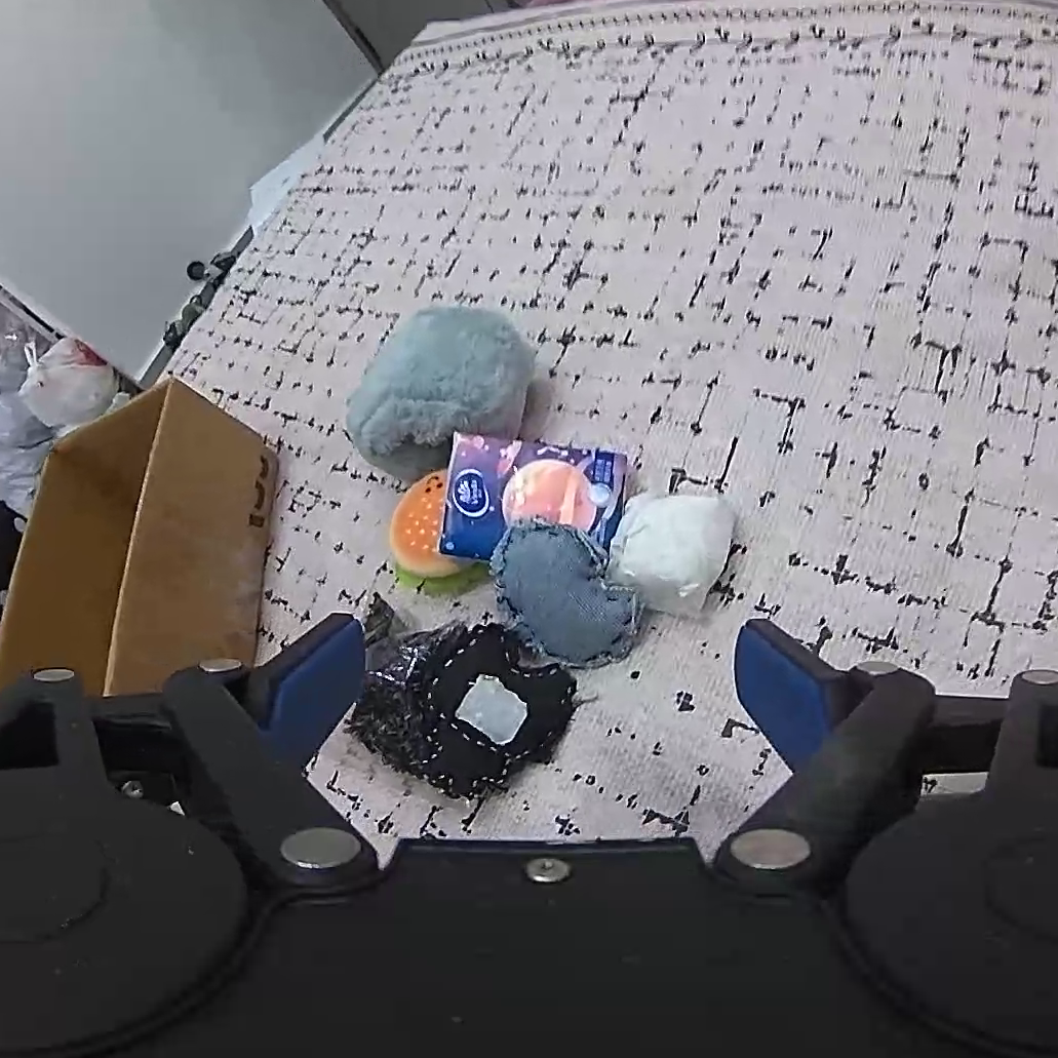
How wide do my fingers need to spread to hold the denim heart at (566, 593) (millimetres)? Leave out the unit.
64
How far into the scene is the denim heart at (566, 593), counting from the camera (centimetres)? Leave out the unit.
27.7
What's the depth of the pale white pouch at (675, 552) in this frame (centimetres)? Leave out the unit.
26.7
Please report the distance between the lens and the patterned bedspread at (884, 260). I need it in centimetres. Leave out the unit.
32.1
